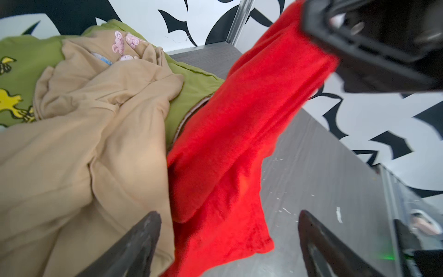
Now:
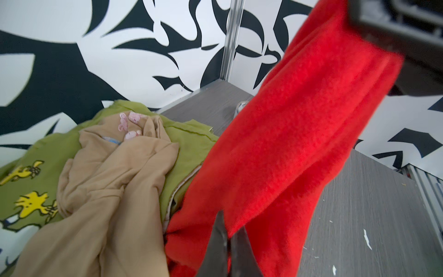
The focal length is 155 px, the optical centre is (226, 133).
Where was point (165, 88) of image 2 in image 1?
[169, 31]
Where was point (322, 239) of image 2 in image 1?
[303, 208]
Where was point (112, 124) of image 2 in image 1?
[104, 41]
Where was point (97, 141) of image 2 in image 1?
[87, 58]
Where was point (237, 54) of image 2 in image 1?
[250, 18]
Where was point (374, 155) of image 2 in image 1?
[354, 150]
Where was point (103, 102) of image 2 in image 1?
[97, 19]
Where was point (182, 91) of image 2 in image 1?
[186, 41]
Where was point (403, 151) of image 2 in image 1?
[379, 151]
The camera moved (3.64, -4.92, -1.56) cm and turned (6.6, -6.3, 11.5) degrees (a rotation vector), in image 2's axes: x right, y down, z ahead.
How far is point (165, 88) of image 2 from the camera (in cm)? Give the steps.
In image 1: (169, 31)
Lens distortion: small, but non-square pixels can throw off triangulation
Depth: about 47.3 cm
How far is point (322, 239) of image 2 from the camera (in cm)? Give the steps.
In image 1: (303, 208)
Lens distortion: small, but non-square pixels can throw off triangulation
Depth: about 29.6 cm
